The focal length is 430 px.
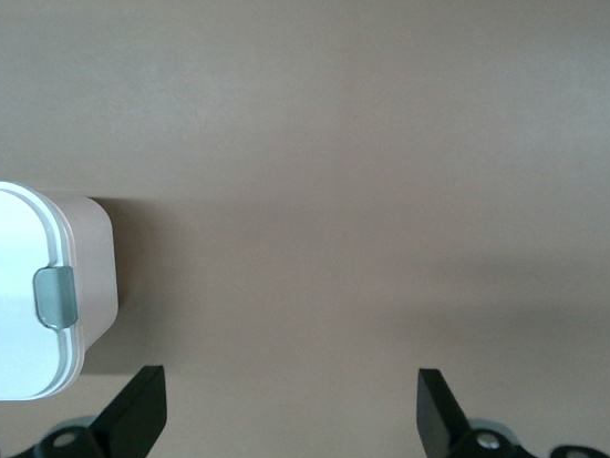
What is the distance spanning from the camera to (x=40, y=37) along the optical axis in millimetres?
563

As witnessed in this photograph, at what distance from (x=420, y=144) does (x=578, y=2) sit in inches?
10.08

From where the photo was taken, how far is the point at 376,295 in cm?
58.7

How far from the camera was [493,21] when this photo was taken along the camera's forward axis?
1.692 feet

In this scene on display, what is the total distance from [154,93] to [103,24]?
0.106 m

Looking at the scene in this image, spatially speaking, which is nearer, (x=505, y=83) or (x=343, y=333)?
(x=505, y=83)

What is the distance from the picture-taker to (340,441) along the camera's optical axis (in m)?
0.629

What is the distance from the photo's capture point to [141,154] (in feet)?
1.903

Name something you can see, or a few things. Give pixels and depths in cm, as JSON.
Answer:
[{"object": "box", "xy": [11, 289], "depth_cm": 44.3}]

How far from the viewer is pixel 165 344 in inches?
24.60

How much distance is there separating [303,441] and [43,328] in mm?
387

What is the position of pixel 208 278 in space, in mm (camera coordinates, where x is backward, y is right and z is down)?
(-603, -133, 69)

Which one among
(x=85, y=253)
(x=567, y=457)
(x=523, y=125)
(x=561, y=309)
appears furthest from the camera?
(x=561, y=309)

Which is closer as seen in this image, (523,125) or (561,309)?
(523,125)

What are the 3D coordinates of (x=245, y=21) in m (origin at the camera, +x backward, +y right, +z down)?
(-0.540, -0.075, -0.262)

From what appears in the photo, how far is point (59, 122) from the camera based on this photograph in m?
0.581

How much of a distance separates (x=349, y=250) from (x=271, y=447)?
0.321 m

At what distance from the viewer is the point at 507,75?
525mm
